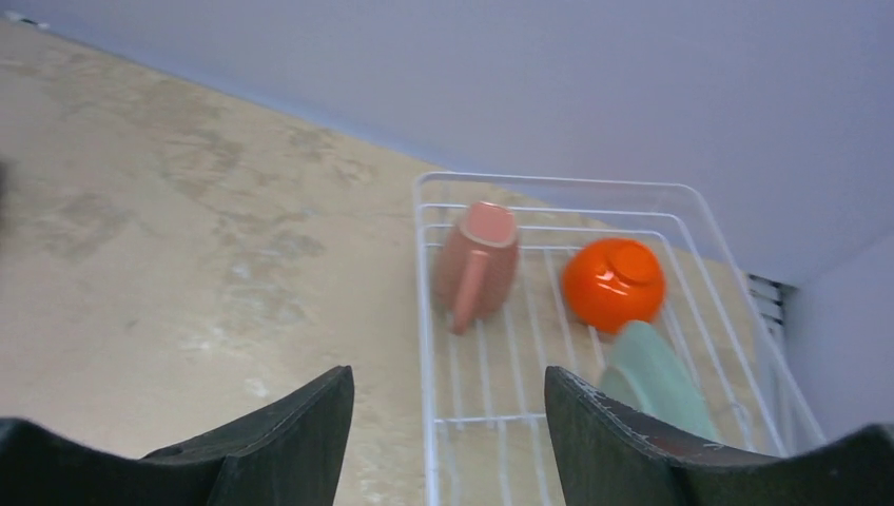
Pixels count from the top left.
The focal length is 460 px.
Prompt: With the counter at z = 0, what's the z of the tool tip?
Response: 293 mm

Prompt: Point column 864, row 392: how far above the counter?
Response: 51 mm

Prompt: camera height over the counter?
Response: 433 mm

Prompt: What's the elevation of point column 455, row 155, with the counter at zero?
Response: 15 mm

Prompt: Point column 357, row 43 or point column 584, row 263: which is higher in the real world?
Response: Point column 357, row 43

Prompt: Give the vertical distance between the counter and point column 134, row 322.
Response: 0 mm

